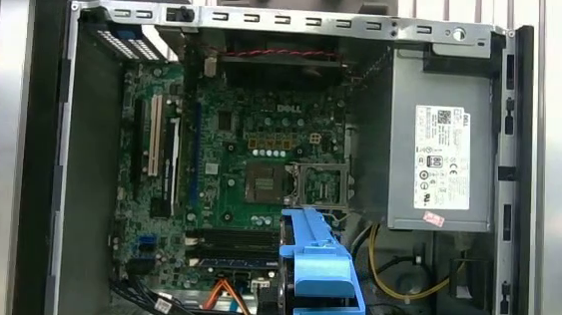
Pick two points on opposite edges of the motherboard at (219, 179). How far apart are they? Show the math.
Actual size ≈ 24.4 cm
Endpoints: (119, 171), (348, 190)
Size in the image = √((348 - 119)² + (190 - 171)²) = 230 px
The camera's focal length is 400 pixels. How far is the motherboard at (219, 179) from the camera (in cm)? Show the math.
Depth = focal length · actual size / size in the image = 400 · 24.4 / 230 = 42.4 cm
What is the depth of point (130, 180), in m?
0.419
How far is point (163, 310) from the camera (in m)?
0.353
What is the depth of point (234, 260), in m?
0.414
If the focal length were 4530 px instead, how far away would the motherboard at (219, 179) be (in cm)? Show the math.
Depth = focal length · actual size / size in the image = 4530 · 24.4 / 230 = 480.6 cm
